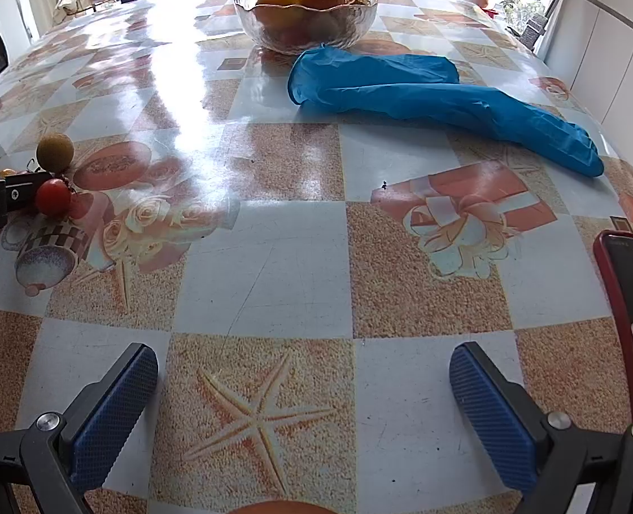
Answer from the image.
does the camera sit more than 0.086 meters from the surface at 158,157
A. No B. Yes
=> B
